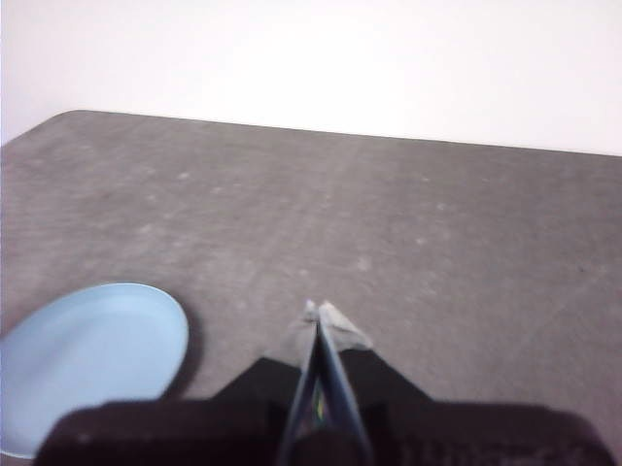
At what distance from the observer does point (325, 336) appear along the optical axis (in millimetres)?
108

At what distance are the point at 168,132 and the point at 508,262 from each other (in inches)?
26.23

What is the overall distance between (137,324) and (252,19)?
1.754ft

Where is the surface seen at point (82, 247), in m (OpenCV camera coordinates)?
(-0.325, 0.021, 0.605)

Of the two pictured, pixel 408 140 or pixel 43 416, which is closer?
pixel 43 416

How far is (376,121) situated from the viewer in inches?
31.08

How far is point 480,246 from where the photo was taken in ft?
1.824

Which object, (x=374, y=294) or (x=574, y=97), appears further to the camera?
(x=574, y=97)

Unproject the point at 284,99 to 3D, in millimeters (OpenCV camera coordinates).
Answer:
(-64, -247, 818)

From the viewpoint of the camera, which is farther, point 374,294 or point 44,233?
point 44,233

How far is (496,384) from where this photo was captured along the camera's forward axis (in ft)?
1.346

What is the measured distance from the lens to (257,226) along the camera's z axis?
2.023ft

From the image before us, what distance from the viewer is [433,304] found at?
0.488 metres

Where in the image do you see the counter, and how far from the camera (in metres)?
(437, 244), 0.563 metres

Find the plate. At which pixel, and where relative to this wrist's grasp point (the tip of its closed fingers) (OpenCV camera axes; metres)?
(92, 354), offset (-0.235, 0.102, 0.324)

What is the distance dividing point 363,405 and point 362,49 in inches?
28.55

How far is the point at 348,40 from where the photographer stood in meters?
0.716

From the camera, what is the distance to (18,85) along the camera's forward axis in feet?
3.281

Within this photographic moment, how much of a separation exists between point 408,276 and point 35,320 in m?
0.420
